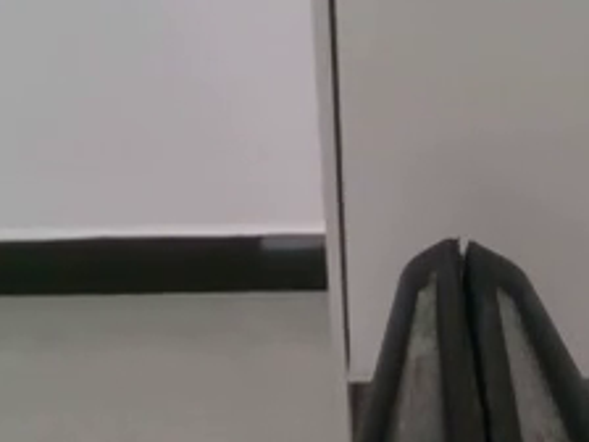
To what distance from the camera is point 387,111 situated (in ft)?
1.674

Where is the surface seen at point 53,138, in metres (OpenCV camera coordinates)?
(-0.225, -0.076, 0.855)

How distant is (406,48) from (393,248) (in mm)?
140

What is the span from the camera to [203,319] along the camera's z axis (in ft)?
2.993

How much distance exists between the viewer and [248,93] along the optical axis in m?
0.818

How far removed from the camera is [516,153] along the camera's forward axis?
20.75 inches

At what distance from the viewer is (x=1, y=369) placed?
88.3 centimetres

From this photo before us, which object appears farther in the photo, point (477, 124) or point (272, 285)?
point (272, 285)

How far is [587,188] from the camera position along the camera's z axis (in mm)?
541

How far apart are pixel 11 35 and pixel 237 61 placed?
0.641 ft

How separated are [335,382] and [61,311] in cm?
31.1

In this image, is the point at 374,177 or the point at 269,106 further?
the point at 269,106

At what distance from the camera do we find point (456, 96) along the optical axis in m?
0.503

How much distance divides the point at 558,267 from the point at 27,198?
0.549 meters

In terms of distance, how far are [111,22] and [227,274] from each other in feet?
0.921

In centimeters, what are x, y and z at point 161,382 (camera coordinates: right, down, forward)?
(-12.9, 16.0, 85.3)

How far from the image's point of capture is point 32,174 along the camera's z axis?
880mm

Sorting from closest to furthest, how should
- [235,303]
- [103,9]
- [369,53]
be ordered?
1. [369,53]
2. [103,9]
3. [235,303]

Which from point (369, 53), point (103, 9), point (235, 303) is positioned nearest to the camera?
point (369, 53)

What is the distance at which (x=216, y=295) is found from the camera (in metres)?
0.939

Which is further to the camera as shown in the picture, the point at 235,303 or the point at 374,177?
the point at 235,303

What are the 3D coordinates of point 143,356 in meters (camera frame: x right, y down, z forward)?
(-0.151, 0.138, 0.881)

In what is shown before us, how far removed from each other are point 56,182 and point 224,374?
0.824 feet
